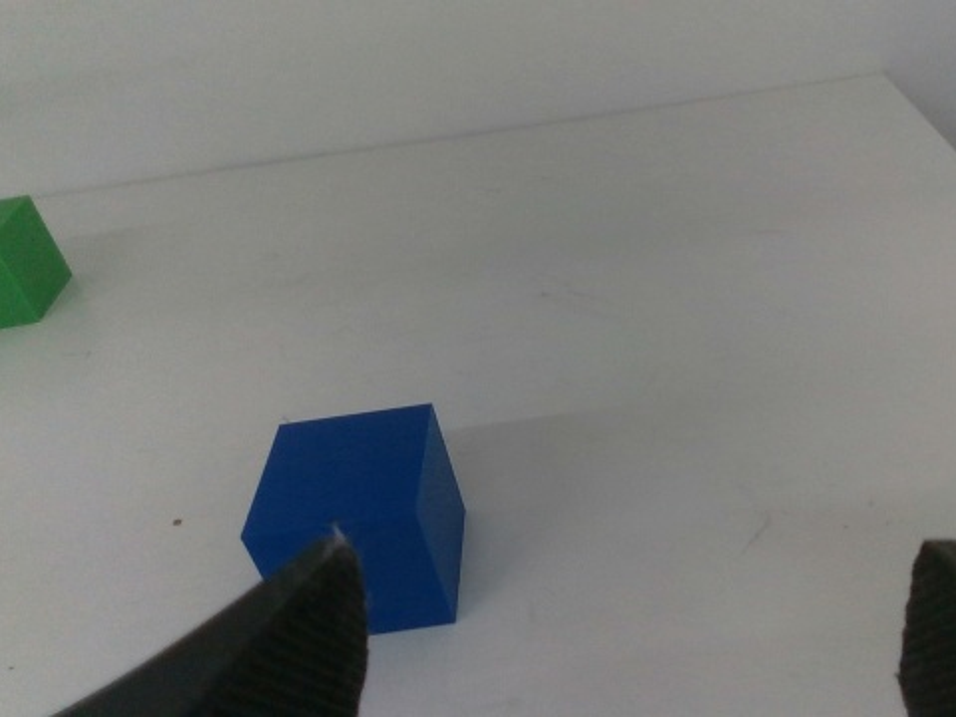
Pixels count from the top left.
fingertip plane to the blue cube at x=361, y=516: 11.7 centimeters
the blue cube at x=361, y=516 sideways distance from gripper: left by 6.8 centimeters
